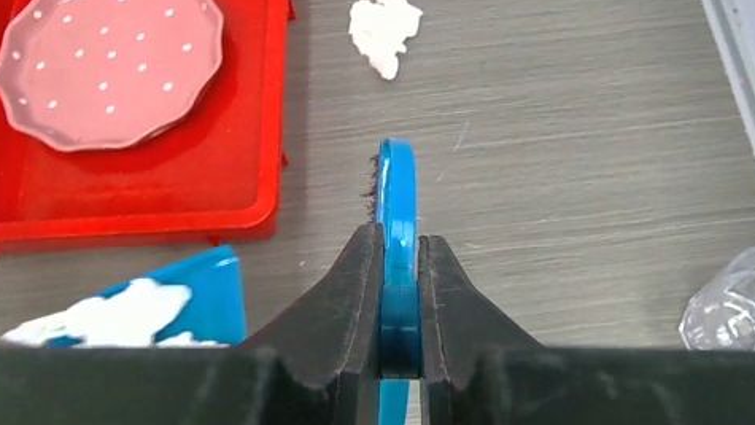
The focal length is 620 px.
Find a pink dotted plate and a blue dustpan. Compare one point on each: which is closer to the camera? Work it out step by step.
Pink dotted plate: at (108, 54), depth ~ 54.1 cm
Blue dustpan: at (204, 274), depth ~ 34.3 cm
Comparison: 34.3 < 54.1
Answer: blue dustpan
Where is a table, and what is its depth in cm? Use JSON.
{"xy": [569, 155], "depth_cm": 50.8}
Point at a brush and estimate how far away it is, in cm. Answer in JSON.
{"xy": [396, 187], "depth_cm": 12.9}
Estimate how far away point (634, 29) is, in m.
0.556
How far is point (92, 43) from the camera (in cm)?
54.6
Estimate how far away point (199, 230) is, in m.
0.407
